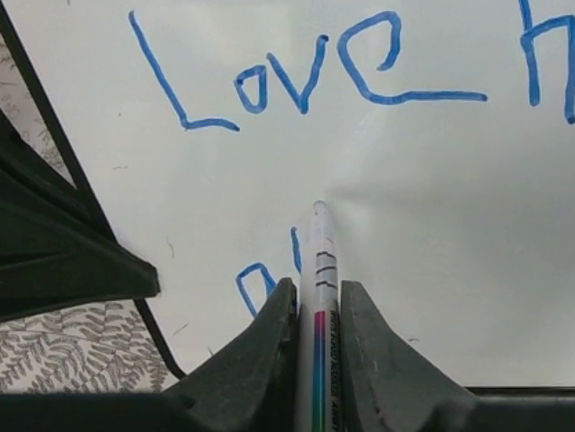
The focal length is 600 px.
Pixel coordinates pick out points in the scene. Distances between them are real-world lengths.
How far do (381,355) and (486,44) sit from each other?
4.37 inches

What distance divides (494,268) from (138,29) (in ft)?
0.478

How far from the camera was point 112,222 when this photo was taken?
9.70 inches

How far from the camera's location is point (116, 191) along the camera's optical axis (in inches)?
9.31

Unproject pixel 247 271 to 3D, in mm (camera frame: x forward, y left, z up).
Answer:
(241, 15, -22)

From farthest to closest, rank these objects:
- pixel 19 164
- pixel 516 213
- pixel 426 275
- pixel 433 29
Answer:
pixel 19 164 → pixel 426 275 → pixel 516 213 → pixel 433 29

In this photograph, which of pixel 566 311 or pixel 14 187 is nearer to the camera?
pixel 566 311

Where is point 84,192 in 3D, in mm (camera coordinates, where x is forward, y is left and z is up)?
(241, 80, 9)

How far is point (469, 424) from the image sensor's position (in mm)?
35

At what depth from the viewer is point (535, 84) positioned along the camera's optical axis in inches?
6.73

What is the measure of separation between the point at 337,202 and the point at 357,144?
0.080 feet

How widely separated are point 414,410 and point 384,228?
0.467 ft

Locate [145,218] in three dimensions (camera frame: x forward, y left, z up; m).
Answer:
(0.240, 0.056, -0.001)

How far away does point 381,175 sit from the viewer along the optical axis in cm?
20.1

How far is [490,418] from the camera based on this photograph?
3.3 centimetres

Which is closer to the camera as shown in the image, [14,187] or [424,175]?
[424,175]

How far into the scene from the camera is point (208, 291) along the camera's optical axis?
253 millimetres

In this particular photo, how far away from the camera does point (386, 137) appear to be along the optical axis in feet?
0.634

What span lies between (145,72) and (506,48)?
116 mm

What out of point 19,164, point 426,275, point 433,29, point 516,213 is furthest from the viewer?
point 19,164

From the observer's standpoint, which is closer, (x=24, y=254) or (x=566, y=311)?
(x=566, y=311)

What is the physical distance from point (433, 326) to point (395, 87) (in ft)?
0.323

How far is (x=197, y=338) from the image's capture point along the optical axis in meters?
0.270
